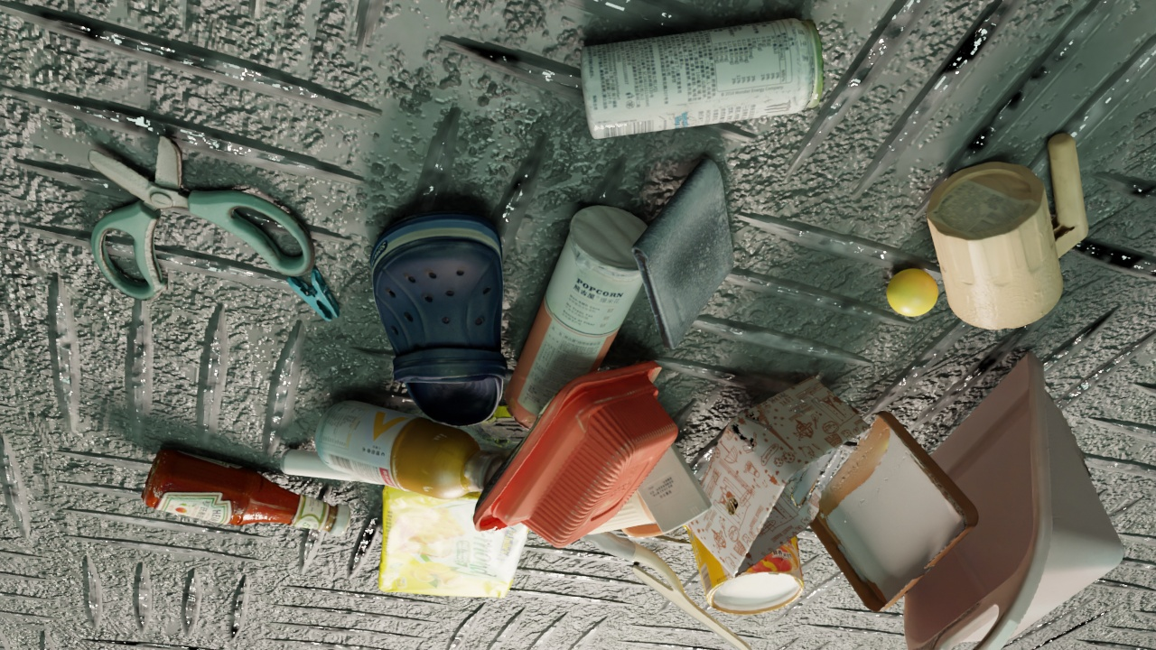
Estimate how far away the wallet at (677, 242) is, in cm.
62.5
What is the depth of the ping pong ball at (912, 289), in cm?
69.7
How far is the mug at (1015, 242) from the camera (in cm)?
63.2
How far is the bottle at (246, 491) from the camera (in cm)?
87.0
